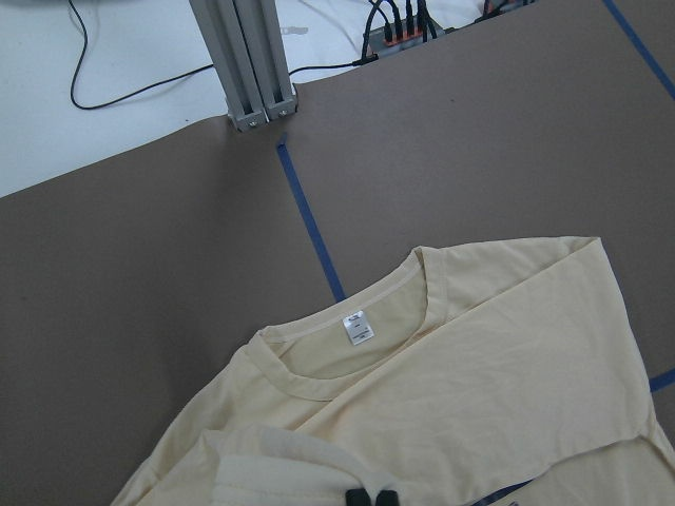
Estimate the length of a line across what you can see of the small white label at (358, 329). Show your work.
Real span ≈ 2.5 cm
Edges: (351, 315), (364, 341)
Span in the image = √((364 - 351)² + (341 - 315)²) = 29 px
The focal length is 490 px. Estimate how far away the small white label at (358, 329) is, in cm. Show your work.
Depth = focal length × real span / span in the image = 490 × 2.5 / 29 = 42.2 cm
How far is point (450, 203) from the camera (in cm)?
47.3
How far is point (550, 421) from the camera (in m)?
0.408
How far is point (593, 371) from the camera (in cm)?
41.8
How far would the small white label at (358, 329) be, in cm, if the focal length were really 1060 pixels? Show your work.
Depth = focal length × real span / span in the image = 1060 × 2.5 / 29 = 91.4 cm
